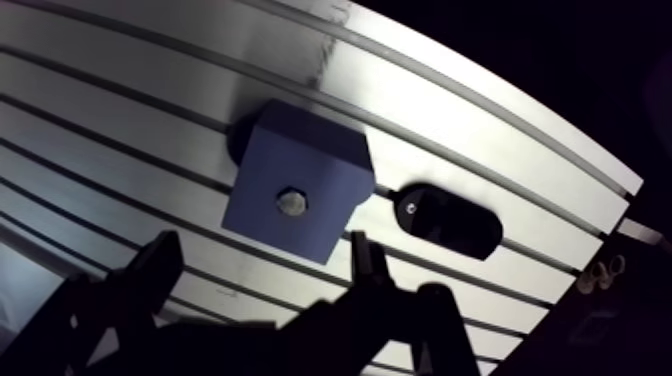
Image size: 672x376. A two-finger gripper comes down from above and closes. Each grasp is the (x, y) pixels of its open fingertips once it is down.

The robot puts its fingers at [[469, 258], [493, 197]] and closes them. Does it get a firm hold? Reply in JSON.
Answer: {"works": true}

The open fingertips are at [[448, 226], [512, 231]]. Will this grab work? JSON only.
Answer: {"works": false, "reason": "finger_hits_object"}

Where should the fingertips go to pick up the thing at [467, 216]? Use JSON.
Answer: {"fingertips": [[436, 251], [481, 191]]}

